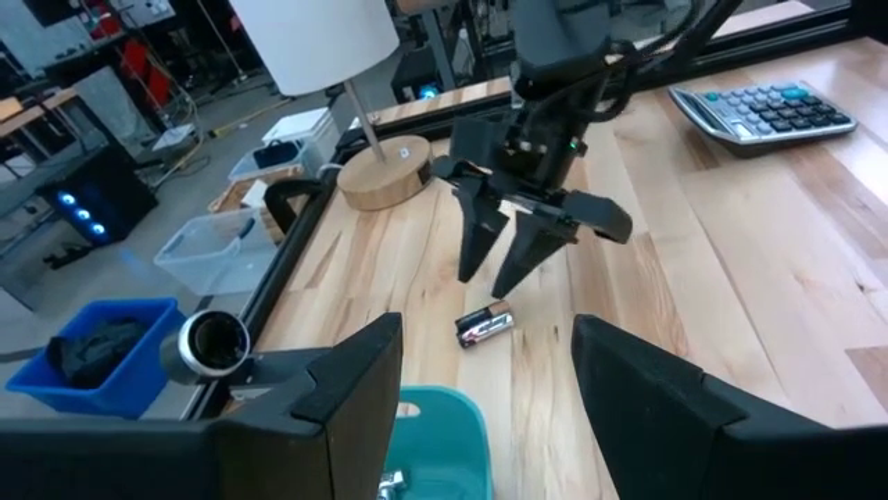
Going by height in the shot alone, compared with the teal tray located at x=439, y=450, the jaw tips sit higher.
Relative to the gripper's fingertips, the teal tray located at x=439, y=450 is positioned 0.017 m left, 0.165 m down and 0.136 m forward.
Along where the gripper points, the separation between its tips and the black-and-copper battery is 0.243 m.
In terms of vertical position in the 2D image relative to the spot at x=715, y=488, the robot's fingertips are further up.
